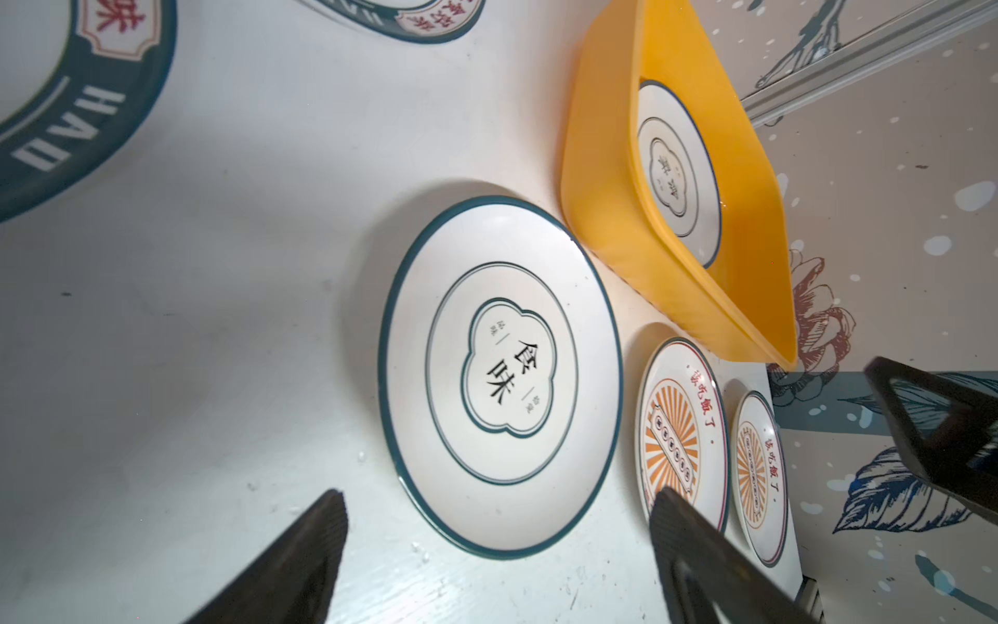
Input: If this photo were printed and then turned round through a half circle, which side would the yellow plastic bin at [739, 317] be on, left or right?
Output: Left
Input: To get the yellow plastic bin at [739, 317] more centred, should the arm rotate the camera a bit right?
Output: Yes
